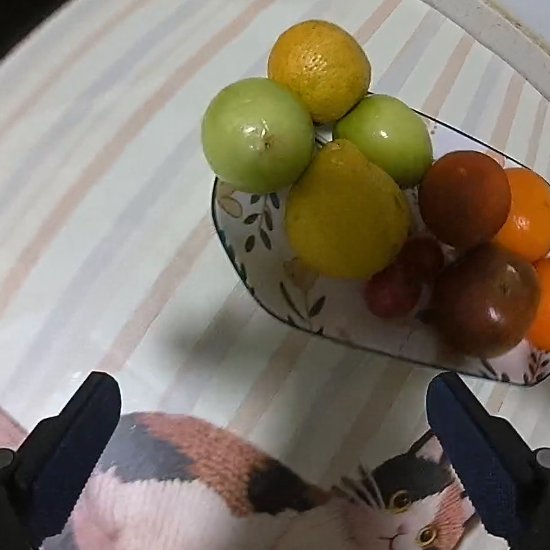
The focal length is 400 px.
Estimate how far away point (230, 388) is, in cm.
20.8
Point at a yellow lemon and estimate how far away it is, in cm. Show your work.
Pixel: (343, 211)
Edge pixels: (302, 265), (385, 172)
Span in pixels = sqrt((385 - 302)^2 + (265 - 172)^2) = 125 px
Actual span: about 5.8 cm
Distance from the camera = focal length * actual span / span in pixels = 400 * 5.8 / 125 = 18.6 cm
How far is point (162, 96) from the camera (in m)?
0.24
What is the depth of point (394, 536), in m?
0.20
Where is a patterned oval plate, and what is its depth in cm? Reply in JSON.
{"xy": [250, 242], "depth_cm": 21.0}
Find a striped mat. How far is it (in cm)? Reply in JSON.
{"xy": [41, 185], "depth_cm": 21.6}
